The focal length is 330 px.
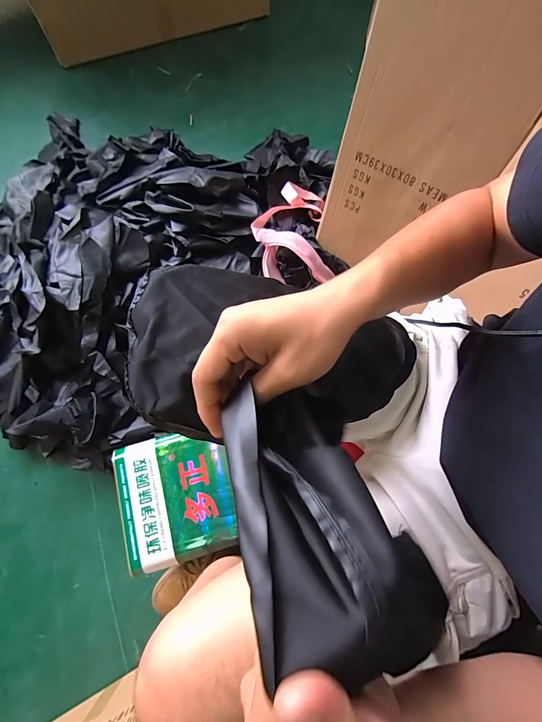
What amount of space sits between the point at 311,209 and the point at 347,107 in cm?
66.8

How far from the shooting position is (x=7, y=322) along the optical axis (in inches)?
33.59

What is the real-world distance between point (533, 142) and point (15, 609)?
120.4cm

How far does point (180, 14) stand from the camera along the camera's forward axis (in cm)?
120.1

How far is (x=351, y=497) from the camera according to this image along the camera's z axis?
0.629ft

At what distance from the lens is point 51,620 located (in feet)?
2.47

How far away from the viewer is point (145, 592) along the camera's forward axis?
30.52 inches

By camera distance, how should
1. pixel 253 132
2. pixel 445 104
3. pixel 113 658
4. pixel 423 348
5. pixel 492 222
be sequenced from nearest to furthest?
pixel 492 222 → pixel 423 348 → pixel 445 104 → pixel 113 658 → pixel 253 132

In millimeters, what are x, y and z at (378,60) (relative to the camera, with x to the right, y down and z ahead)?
(172, -482, 526)

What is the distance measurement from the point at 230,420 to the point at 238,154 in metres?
1.25

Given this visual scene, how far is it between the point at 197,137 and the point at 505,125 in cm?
103.7

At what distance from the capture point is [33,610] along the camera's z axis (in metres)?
0.75

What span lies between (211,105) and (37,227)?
772mm

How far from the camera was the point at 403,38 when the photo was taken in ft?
1.61

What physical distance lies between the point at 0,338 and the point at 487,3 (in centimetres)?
115.2

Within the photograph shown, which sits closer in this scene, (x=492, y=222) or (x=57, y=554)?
(x=492, y=222)

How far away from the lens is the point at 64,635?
740 mm

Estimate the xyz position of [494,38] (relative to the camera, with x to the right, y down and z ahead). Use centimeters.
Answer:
(30.6, -44.4, 45.1)

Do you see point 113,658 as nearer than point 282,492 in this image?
No

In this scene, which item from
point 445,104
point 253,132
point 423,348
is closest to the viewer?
point 423,348

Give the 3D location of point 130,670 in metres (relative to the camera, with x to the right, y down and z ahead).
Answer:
(-0.308, 0.681, 0.722)

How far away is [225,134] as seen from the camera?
1.20m

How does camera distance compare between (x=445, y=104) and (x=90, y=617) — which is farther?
(x=90, y=617)
